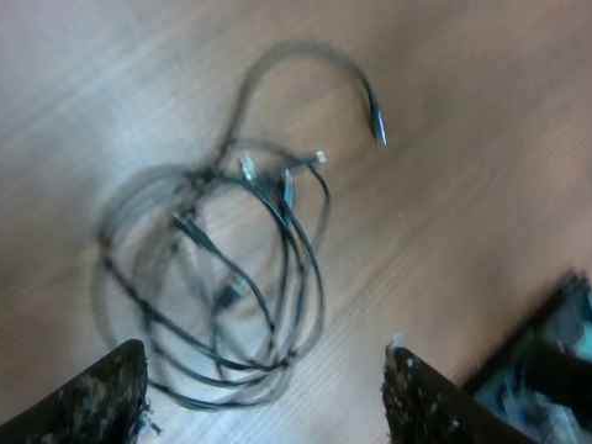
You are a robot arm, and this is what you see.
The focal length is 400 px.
### Quick one: depth of point (233, 123), in inches? Leave out the unit.
13.0

### Quick one: depth of point (111, 364), in inches? Leave out the unit.
3.0

### Quick one: depth of point (575, 199), in inches? Leave out the unit.
22.0

### Quick one: depth of point (306, 415), in inches? Leave out the unit.
15.4

### Quick one: depth of point (101, 329), in inches? Leave out the unit.
11.7

### Quick one: depth of point (391, 194), in inches? Leave out the unit.
16.3

### Give me the range from the camera to point (426, 152). Give it in inches. Leave out the unit.
16.9

